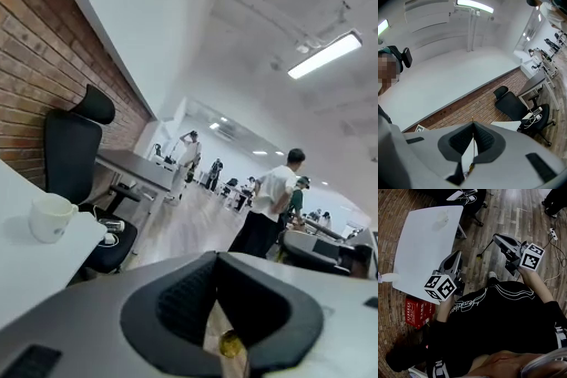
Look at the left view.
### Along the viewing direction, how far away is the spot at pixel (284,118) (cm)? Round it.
311 cm

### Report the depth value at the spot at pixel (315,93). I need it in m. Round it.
2.45 m

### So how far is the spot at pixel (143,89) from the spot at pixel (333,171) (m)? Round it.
4.61 m

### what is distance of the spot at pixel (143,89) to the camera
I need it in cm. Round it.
149 cm

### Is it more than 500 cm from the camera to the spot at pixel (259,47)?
no

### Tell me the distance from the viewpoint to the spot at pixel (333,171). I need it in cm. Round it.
335 cm

